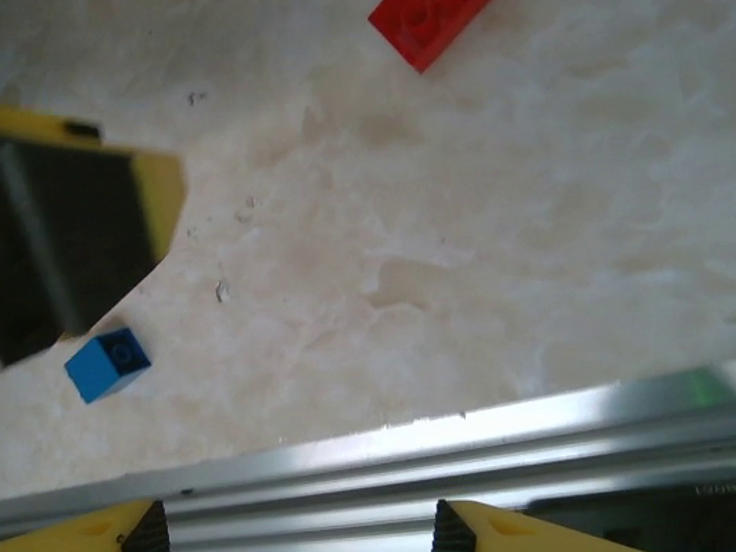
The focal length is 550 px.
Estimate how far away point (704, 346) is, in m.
0.23
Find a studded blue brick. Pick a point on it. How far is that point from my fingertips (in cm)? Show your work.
Where the fingertips would meet: at (301, 526), depth ≈ 9.3 cm
Studded blue brick: at (111, 359), depth ≈ 35.1 cm
Forward = object depth - fingertip depth = 35.1 - 9.3 = 25.8 cm
Right of the fingertips ≈ -12.1 cm
Down from the fingertips ≈ -1.0 cm
Total distance = √(forward² + right² + down²) = √(25.8² + (-12.1)² + (-1.0)²) = 28.5 cm
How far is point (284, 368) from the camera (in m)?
0.33
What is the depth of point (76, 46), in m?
0.35
